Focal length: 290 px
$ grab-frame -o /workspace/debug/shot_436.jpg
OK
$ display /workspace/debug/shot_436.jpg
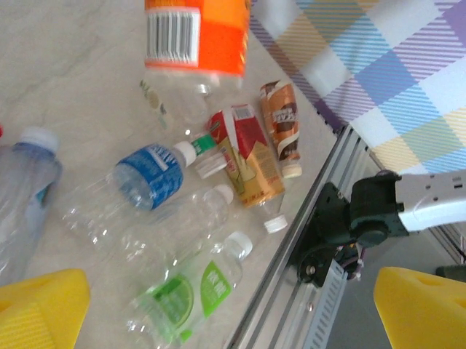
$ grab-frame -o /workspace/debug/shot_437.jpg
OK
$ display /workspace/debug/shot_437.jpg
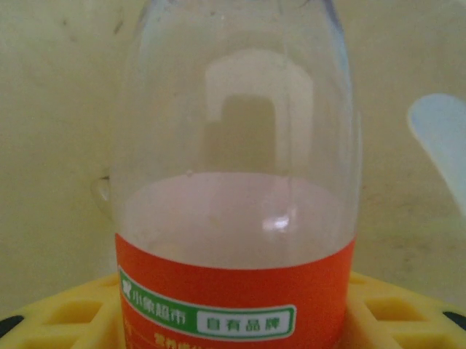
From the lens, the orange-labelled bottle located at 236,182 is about 2.4 inches away.
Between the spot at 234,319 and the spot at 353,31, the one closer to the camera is the spot at 234,319.
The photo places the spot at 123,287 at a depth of 2.5 inches.
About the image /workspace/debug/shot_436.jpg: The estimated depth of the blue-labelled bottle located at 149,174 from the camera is 11.3 inches.
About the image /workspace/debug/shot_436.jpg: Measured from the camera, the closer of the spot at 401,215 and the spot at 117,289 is the spot at 117,289.
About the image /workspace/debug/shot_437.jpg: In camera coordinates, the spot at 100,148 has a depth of 7.0 inches.
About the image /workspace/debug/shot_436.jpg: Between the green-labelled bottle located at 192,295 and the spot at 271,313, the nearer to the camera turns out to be the green-labelled bottle located at 192,295.
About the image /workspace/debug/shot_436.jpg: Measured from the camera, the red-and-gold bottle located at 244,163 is 15.1 inches away.
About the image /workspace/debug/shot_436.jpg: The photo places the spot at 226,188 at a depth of 15.2 inches.
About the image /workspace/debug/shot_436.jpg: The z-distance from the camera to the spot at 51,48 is 13.6 inches.
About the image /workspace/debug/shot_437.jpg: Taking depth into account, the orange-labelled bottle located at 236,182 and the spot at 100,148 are 5.7 inches apart.
